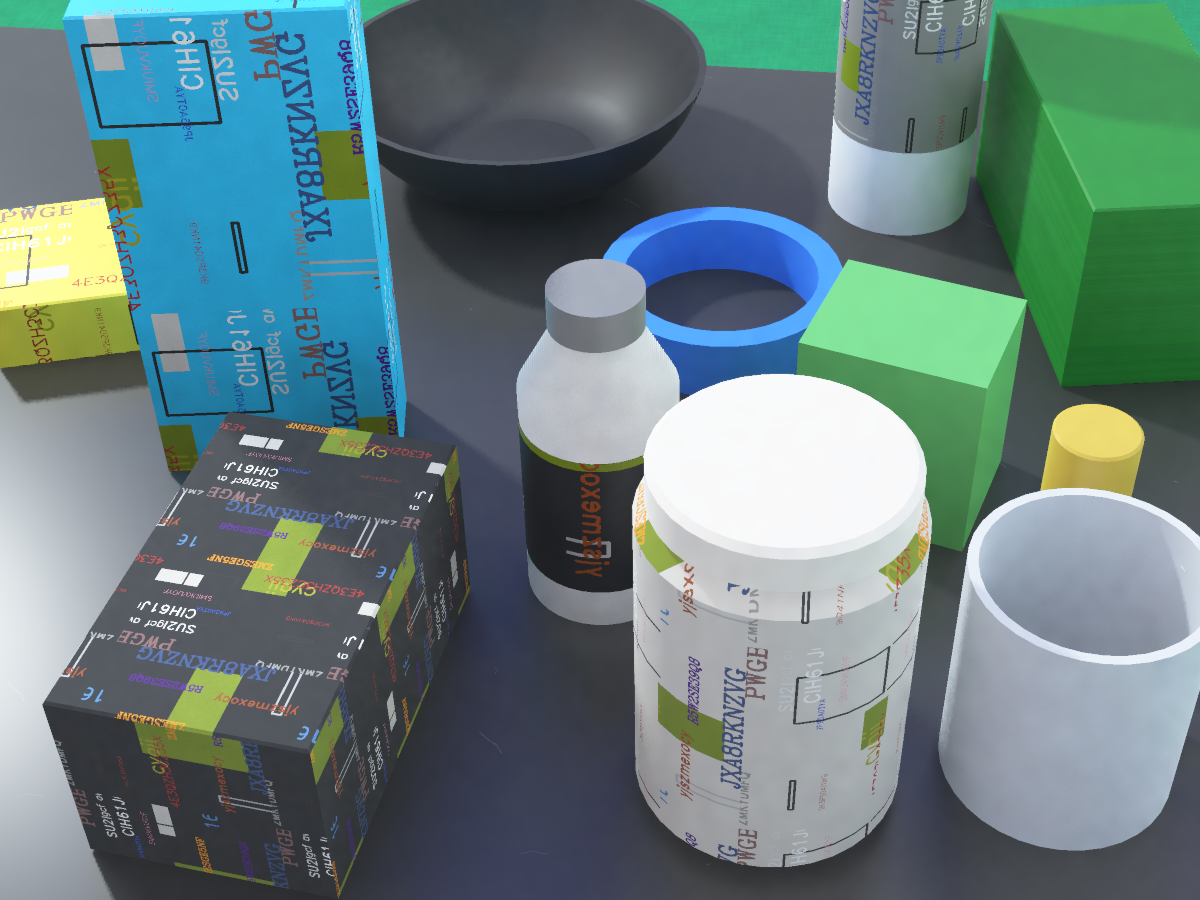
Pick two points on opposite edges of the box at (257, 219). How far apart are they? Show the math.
Actual size: about 8.8 cm
Endpoints: (114, 237), (383, 205)
Size in pixels = sqrt((383 - 114)^2 + (237 - 205)^2) = 271 px
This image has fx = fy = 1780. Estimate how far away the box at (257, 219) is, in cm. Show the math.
Distance from the camera = focal length * actual size / size in pixels = 1780 * 8.8 / 271 = 57.8 cm
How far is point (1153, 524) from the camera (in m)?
0.51
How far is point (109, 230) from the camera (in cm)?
71.8
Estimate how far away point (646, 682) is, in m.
0.49
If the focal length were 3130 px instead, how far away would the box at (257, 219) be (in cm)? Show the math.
Distance from the camera = focal length * actual size / size in pixels = 3130 * 8.8 / 271 = 101.6 cm
